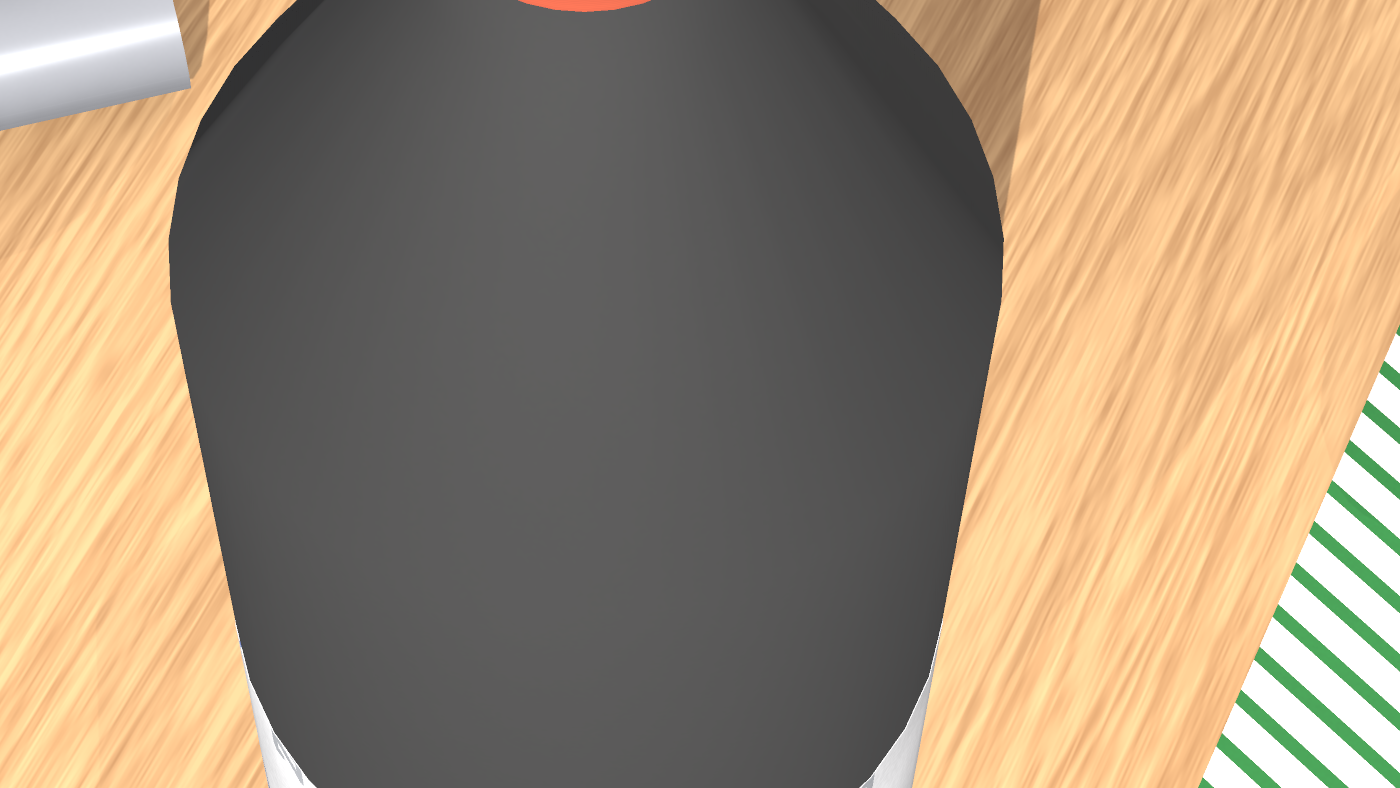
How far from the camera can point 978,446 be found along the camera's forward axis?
25.18 inches

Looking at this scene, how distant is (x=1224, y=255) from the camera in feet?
2.165

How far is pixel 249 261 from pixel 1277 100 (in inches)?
13.72

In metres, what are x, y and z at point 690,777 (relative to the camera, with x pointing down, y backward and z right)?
(0.042, -0.404, -0.001)

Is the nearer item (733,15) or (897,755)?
(733,15)

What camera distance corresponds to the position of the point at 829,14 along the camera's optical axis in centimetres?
35.4

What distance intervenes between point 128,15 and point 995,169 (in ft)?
0.520

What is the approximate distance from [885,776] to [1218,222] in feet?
0.784

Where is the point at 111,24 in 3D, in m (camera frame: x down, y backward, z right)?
(-0.066, -0.649, -0.104)

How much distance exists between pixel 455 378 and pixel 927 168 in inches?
2.14

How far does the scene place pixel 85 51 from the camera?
0.649 m

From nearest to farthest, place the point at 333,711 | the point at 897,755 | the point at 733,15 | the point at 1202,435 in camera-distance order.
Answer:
the point at 733,15, the point at 333,711, the point at 897,755, the point at 1202,435

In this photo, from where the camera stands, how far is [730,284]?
34.8 centimetres

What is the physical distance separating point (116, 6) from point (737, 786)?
285 mm

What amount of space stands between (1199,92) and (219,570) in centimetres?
20.1

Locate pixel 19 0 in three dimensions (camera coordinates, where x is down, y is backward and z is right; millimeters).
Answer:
(-70, -649, -121)

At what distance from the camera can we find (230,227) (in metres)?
0.369

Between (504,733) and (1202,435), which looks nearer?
(504,733)

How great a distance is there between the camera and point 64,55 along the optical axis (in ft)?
2.128

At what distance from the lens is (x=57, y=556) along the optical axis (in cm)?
62.5

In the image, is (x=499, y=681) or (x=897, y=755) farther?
(x=897, y=755)

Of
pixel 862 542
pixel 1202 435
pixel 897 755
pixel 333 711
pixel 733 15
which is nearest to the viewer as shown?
pixel 733 15

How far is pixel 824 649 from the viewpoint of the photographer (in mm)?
391
